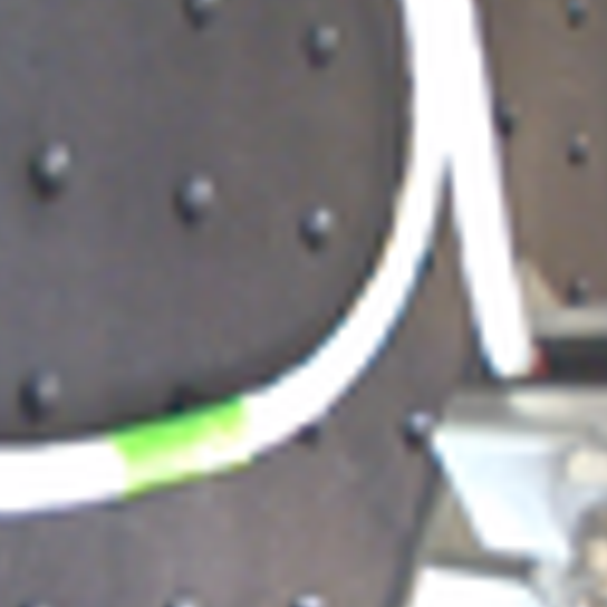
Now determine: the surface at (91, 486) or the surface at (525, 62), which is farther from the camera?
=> the surface at (525, 62)
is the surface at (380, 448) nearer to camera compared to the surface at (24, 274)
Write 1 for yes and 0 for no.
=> 0
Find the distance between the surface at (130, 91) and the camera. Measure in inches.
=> approx. 5.8 inches
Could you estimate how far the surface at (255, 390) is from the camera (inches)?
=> approx. 6.2 inches
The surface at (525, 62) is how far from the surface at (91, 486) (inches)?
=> approx. 4.6 inches
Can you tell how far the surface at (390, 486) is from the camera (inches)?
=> approx. 6.8 inches
